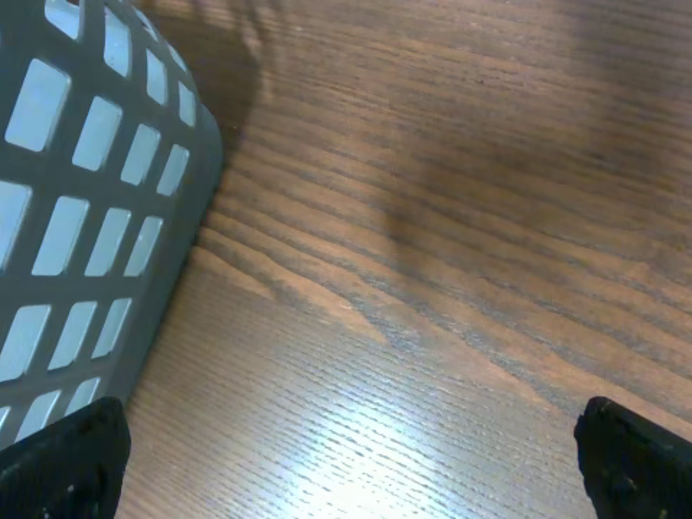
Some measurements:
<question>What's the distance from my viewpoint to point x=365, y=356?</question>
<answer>21.2 centimetres.</answer>
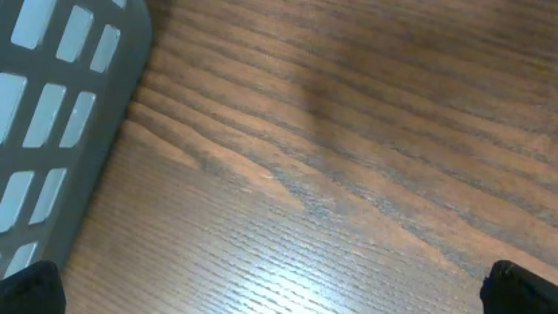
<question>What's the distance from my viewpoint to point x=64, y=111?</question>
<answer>16.8 centimetres.</answer>
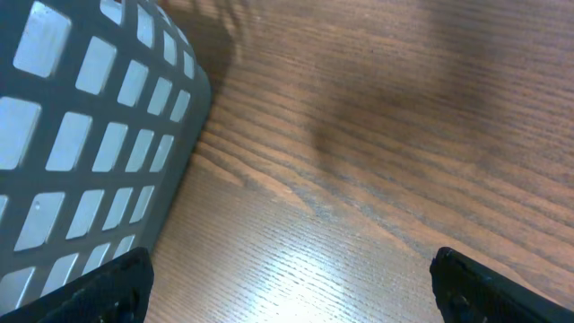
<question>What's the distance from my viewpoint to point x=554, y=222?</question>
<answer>17.7 centimetres.</answer>
